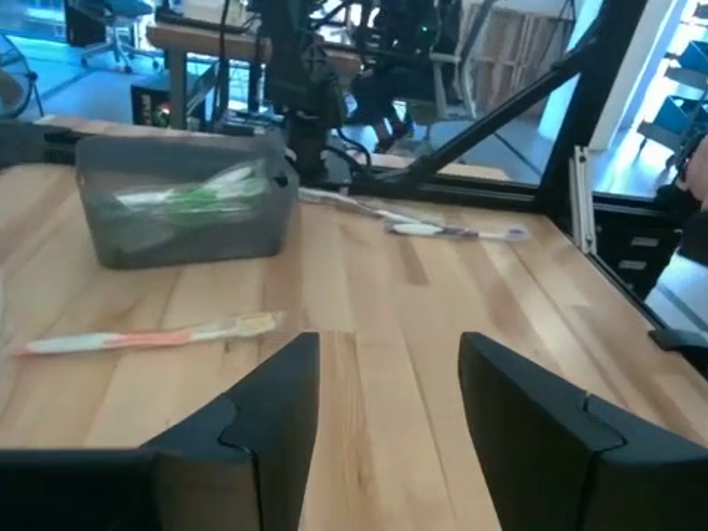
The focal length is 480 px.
the spot at pixel (412, 204) vs the spot at pixel (114, 165) farther ... spot at pixel (412, 204)
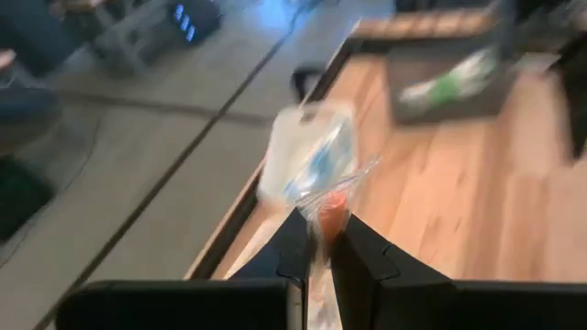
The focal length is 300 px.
the spot at pixel (70, 106) vs the spot at pixel (235, 110) farther ... spot at pixel (70, 106)
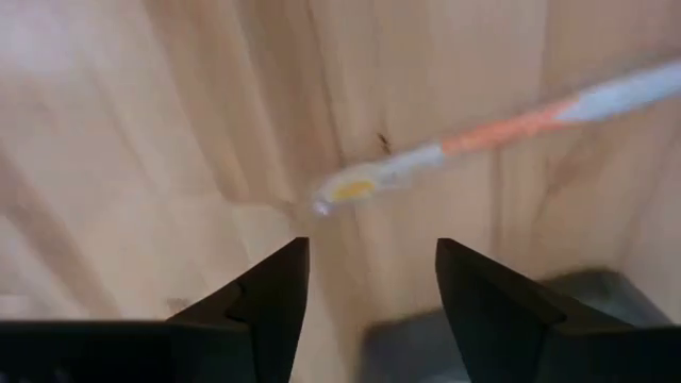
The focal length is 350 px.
the spot at pixel (117, 357) vs the spot at pixel (311, 21) farther ... spot at pixel (311, 21)
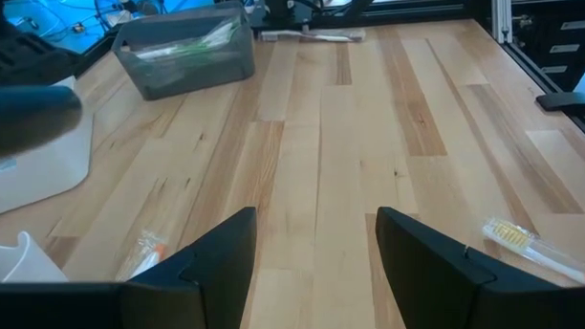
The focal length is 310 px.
the spot at pixel (233, 105) vs the spot at pixel (478, 174) farther ... spot at pixel (233, 105)
